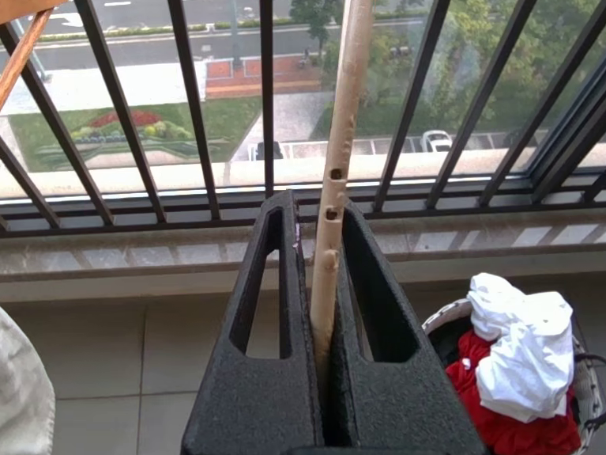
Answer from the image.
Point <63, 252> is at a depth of 126 centimetres.
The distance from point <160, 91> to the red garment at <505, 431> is 93 centimetres.
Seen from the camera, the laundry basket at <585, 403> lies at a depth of 110 centimetres.
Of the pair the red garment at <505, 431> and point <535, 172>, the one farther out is point <535, 172>.
